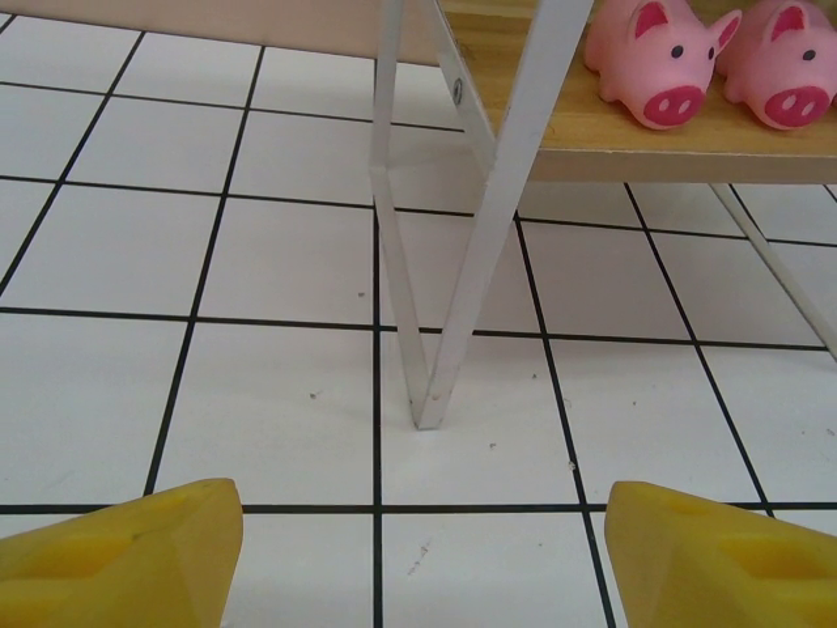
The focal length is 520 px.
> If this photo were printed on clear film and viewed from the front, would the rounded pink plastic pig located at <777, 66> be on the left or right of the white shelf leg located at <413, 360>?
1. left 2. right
2
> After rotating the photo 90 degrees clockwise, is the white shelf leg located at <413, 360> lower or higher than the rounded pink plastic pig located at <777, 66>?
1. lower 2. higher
2
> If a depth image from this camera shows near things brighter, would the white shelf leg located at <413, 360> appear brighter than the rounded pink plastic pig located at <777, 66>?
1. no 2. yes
1
